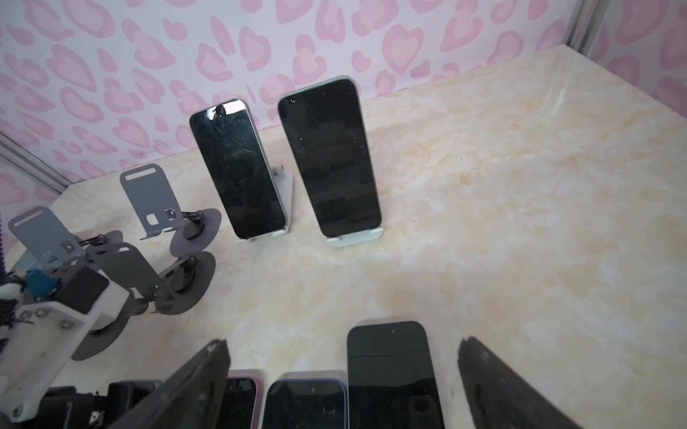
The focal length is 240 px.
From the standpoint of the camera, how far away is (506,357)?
0.621ft

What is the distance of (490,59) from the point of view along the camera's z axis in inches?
17.92

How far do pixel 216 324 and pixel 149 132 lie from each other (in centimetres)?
50.2

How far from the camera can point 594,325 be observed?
187 mm

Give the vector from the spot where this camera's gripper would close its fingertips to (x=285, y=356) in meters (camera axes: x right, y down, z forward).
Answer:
(-0.054, 0.076, 0.138)

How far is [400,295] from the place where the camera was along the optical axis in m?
0.238

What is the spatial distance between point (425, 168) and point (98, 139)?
0.728 meters

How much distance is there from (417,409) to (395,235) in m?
0.151

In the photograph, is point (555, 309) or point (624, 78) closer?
point (555, 309)

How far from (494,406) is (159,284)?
12.05 inches

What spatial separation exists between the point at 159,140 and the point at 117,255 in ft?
1.414

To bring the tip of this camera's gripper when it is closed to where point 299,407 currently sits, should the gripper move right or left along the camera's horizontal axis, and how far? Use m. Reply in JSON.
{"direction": "left", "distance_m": 0.035}

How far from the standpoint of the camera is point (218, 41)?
0.428 metres

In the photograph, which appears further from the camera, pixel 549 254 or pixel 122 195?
pixel 122 195

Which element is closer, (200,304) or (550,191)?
(550,191)

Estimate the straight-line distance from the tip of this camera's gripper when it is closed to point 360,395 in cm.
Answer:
12.8

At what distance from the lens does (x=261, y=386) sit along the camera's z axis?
0.728ft

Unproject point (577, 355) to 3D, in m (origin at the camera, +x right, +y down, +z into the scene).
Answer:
(0.177, 0.098, 0.179)

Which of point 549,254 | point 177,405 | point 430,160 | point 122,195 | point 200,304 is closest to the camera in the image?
point 177,405

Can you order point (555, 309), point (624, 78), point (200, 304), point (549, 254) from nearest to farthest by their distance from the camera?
point (555, 309)
point (549, 254)
point (200, 304)
point (624, 78)

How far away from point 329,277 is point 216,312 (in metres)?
0.139

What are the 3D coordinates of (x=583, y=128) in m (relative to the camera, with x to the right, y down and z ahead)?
(0.301, -0.101, 0.298)

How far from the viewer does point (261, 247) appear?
0.321 metres

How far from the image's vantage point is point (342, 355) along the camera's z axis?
0.724ft

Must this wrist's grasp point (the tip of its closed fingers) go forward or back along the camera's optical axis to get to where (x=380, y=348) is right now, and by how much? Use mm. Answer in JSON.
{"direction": "forward", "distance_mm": 111}

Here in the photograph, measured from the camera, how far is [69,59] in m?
0.444

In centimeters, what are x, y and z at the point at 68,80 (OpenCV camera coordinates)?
(-53.2, -24.6, 46.9)
